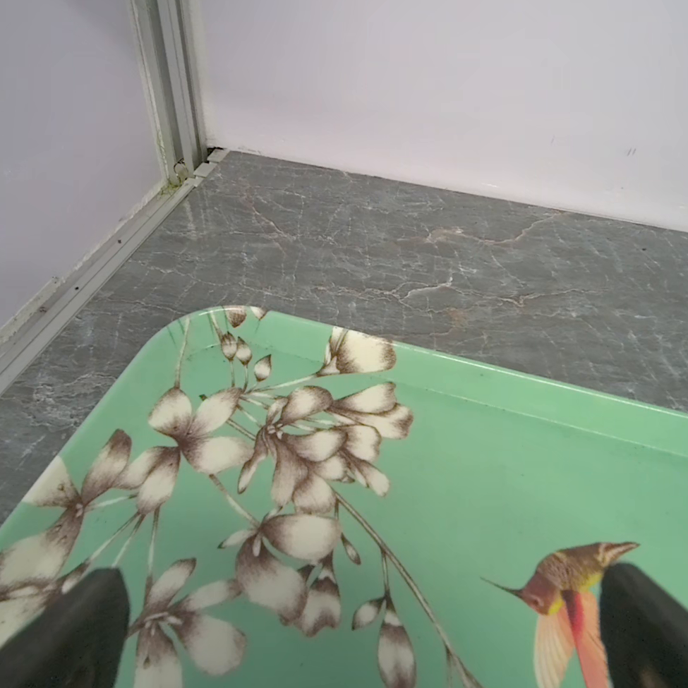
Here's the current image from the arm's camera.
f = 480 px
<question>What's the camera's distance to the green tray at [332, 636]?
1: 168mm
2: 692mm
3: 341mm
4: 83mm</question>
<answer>1</answer>
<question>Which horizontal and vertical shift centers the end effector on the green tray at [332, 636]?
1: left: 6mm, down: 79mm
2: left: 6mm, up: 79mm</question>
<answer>1</answer>
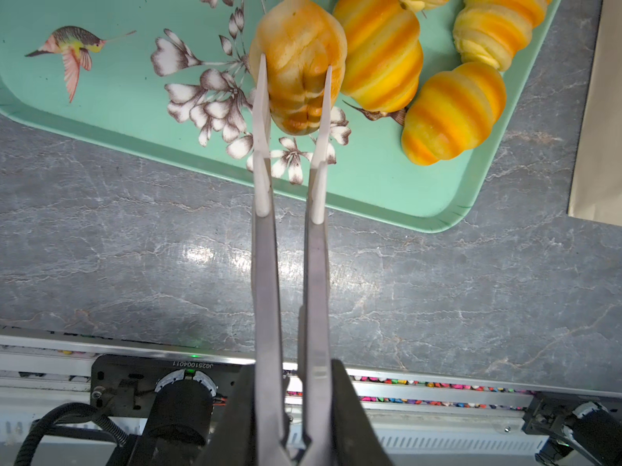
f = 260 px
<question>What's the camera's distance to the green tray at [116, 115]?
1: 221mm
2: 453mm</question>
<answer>1</answer>
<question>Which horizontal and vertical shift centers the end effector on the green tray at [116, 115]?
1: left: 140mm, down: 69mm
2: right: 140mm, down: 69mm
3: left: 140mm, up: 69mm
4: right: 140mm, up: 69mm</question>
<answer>3</answer>
